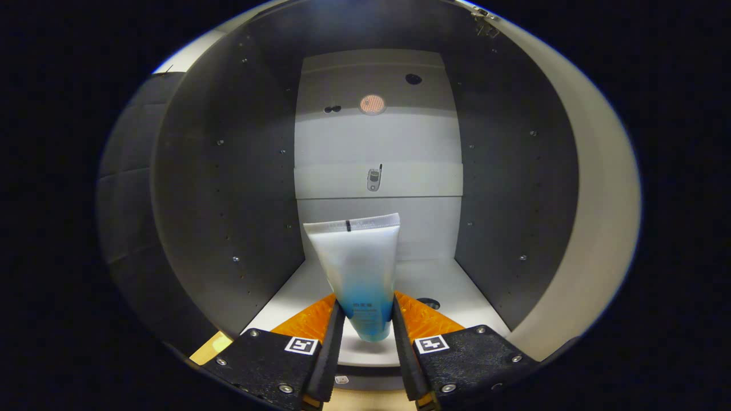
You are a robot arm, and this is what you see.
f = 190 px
Which is closer to the camera if you compare the light back panel at pixel (376, 136) and pixel (472, 116)? Pixel (472, 116).
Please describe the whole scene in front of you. I am looking through a wide, rounded view into an enclosure with dark grey side walls and a pale back and floor. Between my orange-padded fingers is a soft tube that fades from white to blue. A picture of an old-style mobile phone and a few small round shapes can be seen on the back panel.
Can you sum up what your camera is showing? My gripper is holding a white and blue squeeze tube in front of a box-like space with dark side walls and a light back.
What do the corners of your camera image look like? Black, outside the rounded fisheye view
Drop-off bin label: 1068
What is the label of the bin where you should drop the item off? 1068
Checking: how far is pixel (298, 153) from the mobile phone at pixel (374, 180), in mm? About 167 mm.
